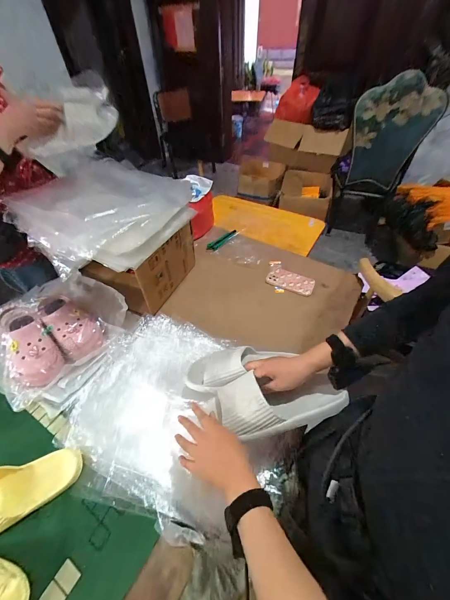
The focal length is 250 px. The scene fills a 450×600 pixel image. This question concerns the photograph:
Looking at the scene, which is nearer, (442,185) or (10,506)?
(10,506)

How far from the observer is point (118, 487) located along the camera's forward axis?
0.50 meters

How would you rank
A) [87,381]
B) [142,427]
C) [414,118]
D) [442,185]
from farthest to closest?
[442,185] → [414,118] → [87,381] → [142,427]

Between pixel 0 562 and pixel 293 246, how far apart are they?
1.14 meters

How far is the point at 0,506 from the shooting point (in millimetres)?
466

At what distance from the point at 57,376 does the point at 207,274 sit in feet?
1.78

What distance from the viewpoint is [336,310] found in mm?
774

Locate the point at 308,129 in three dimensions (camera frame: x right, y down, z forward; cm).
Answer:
(59.6, -121.8, 179.4)

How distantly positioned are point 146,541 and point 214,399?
27.3 cm

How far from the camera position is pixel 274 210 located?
1.12 m

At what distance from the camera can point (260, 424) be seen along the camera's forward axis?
0.43 metres

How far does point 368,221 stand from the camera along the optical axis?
174.4 cm

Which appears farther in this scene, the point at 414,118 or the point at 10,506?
the point at 414,118

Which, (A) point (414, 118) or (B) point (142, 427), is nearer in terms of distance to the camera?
(B) point (142, 427)

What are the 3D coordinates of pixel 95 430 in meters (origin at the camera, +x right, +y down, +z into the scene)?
(-0.283, 0.284, 0.548)

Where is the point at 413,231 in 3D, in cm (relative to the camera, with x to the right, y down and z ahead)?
(106.0, -38.3, 141.1)

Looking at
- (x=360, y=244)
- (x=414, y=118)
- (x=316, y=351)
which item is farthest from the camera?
(x=360, y=244)

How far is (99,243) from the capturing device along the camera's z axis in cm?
58.3

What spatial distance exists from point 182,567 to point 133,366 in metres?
0.40

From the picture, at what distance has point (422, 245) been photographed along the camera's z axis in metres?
1.40

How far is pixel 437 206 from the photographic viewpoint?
1.36 m

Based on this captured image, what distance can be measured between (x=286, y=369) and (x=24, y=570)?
0.58 meters

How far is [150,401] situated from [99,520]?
0.22m
